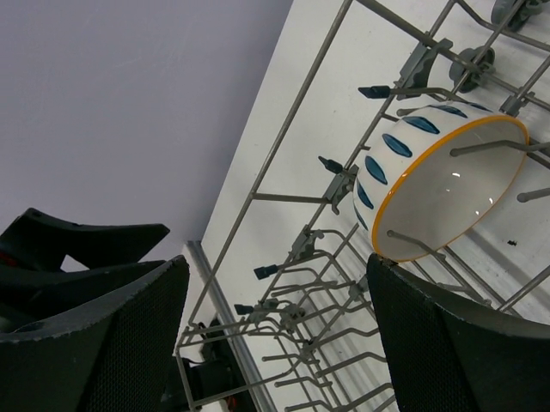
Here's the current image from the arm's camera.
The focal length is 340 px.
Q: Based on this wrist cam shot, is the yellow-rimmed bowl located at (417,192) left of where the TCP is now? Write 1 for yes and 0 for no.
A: 0
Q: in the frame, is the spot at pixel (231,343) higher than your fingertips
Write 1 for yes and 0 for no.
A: 0
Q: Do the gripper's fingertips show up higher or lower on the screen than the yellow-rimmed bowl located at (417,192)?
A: lower
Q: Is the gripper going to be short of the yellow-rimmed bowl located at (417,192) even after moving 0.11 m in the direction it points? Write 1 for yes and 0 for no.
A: 0
